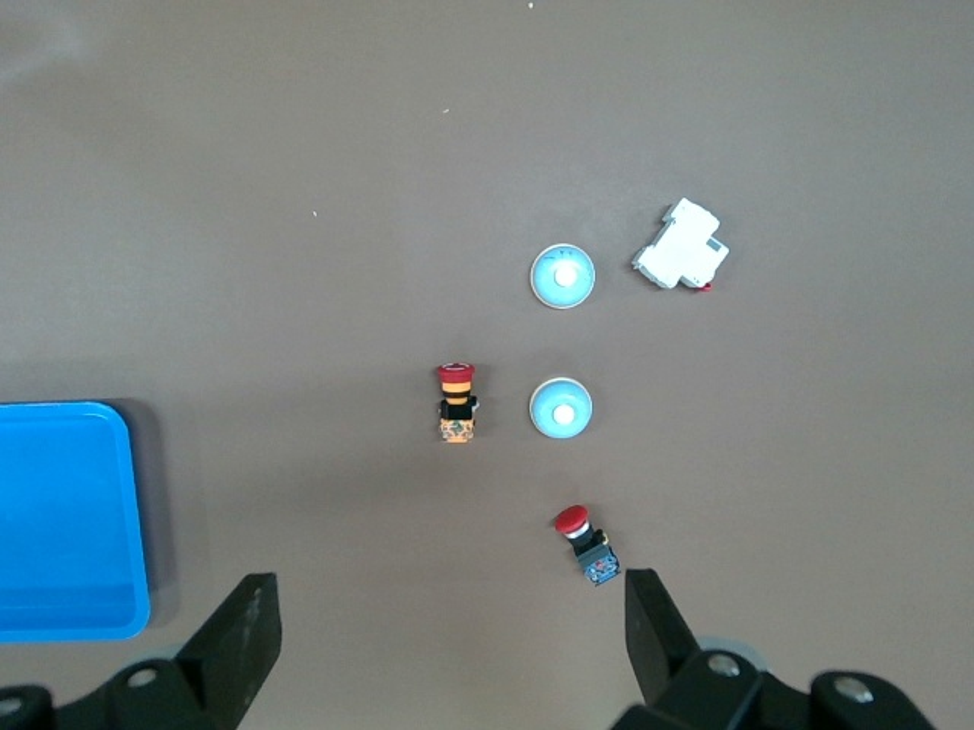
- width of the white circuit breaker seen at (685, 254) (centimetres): 6
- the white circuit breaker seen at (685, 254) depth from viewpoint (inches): 22
